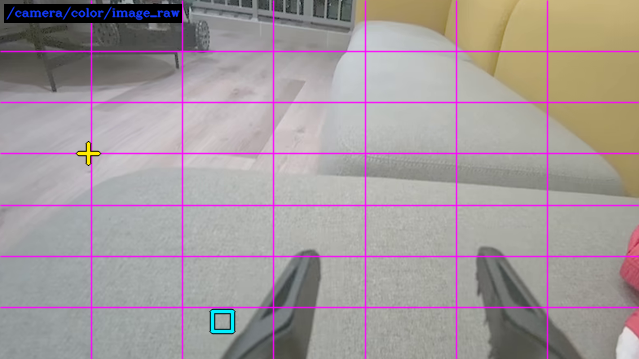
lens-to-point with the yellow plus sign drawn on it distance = 1.44 m
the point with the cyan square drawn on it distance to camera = 0.27 m
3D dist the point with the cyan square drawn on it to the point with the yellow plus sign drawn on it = 1.36 m
